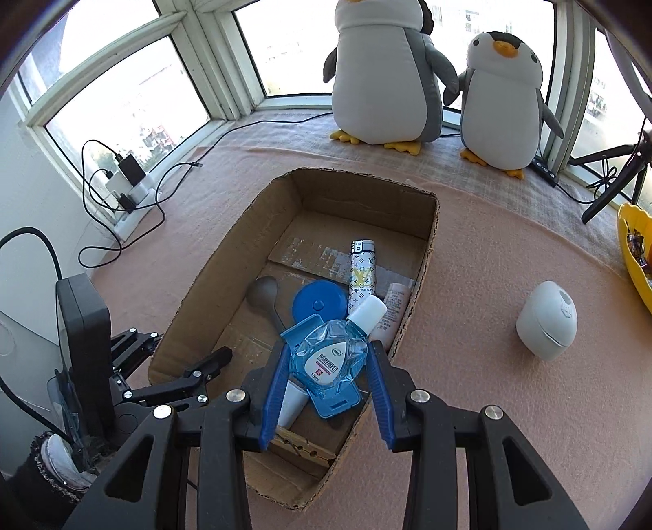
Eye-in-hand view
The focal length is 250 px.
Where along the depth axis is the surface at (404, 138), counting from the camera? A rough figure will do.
32 centimetres
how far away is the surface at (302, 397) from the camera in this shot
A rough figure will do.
17 centimetres
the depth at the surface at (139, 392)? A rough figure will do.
13 centimetres
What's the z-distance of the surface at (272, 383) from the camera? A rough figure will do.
9 centimetres
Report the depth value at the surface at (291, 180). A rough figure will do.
26 centimetres
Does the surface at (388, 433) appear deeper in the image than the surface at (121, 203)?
no
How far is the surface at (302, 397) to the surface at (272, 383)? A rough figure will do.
10 centimetres
